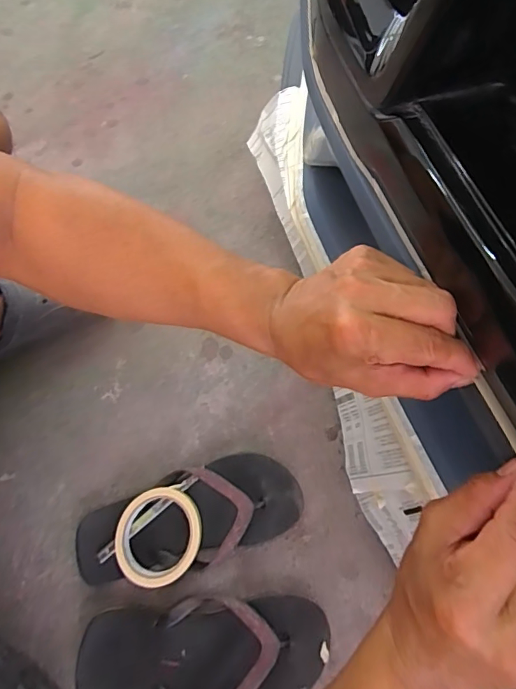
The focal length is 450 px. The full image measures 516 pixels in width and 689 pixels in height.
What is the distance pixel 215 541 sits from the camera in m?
0.625

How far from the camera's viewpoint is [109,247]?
0.981ft

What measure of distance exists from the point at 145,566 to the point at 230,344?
0.286 metres

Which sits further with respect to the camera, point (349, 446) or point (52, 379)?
point (52, 379)

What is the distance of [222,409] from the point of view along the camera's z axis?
2.222ft

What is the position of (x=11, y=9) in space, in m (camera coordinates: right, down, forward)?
(-0.552, -0.747, 0.917)

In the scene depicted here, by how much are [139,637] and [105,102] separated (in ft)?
2.777

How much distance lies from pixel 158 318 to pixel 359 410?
0.334 m

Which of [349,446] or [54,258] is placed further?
[349,446]

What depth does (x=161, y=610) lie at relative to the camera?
0.613 m

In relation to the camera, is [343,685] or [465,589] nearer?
[465,589]

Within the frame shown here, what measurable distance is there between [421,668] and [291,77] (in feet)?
2.068

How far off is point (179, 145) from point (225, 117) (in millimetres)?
111

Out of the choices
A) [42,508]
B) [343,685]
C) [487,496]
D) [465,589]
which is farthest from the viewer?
[42,508]

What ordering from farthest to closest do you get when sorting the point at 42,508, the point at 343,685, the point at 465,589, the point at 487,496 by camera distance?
the point at 42,508 > the point at 343,685 > the point at 487,496 > the point at 465,589

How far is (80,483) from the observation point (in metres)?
0.670

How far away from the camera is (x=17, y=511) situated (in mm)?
667

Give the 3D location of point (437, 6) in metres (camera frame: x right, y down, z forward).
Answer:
(0.079, -0.147, 0.166)

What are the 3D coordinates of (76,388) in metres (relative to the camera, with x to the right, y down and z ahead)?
(-0.255, 0.051, 0.698)

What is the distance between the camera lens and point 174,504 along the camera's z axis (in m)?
0.631

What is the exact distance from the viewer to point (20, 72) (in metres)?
0.879

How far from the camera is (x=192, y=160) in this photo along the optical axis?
31.65 inches

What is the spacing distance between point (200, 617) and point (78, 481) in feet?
0.734
